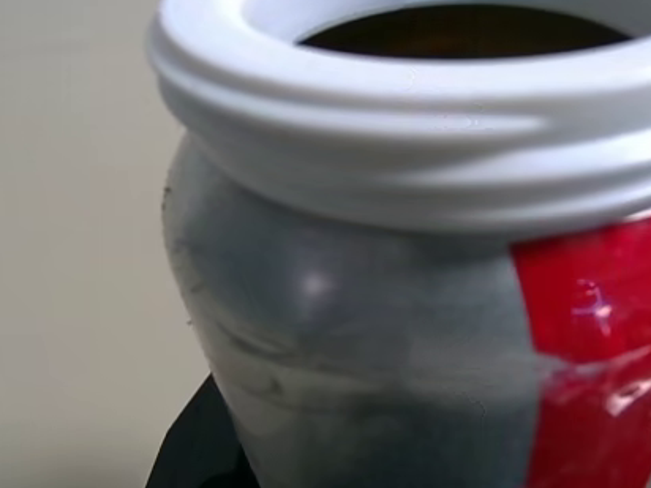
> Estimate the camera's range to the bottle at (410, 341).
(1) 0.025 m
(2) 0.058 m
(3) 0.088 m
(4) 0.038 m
2
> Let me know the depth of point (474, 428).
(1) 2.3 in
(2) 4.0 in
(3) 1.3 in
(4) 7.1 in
1
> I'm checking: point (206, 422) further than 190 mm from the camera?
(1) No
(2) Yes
1
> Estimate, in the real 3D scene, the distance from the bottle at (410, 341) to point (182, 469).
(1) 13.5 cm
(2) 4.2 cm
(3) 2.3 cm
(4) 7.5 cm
2
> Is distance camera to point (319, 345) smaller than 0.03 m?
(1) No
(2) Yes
1
